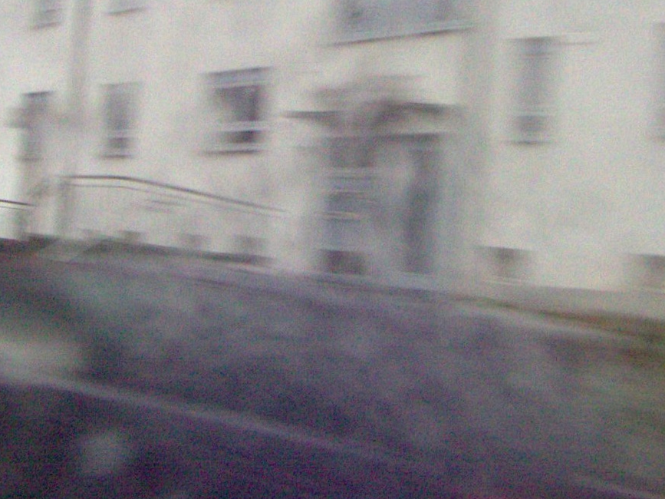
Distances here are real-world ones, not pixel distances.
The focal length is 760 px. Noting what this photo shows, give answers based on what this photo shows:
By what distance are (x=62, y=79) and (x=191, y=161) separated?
13.3 ft

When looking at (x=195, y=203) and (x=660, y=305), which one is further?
(x=195, y=203)

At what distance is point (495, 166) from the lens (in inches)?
419

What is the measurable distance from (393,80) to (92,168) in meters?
9.96

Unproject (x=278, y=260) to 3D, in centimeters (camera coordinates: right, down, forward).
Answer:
(-90, 18, 1226)

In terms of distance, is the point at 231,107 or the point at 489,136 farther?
the point at 231,107

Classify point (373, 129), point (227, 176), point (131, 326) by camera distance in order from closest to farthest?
point (131, 326) < point (373, 129) < point (227, 176)

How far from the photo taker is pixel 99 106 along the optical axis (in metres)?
14.8

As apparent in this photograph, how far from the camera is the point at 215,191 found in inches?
517

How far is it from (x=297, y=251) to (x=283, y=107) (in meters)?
2.33

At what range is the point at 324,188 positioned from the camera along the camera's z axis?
1217 centimetres

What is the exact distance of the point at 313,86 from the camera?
1225 cm

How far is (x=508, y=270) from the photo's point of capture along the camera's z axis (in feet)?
34.9

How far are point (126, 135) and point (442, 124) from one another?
21.2ft

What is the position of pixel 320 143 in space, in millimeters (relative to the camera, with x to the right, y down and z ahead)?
(-214, -1635, 12154)

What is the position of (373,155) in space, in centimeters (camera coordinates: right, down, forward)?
(34, -76, 637)

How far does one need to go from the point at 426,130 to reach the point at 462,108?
0.61 meters

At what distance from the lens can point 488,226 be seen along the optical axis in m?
10.7

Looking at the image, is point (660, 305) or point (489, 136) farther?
point (489, 136)

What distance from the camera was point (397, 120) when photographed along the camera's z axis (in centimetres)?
629

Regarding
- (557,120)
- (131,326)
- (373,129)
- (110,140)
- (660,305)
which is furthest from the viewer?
(110,140)

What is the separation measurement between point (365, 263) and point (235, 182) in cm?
703

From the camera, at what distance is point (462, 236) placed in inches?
426
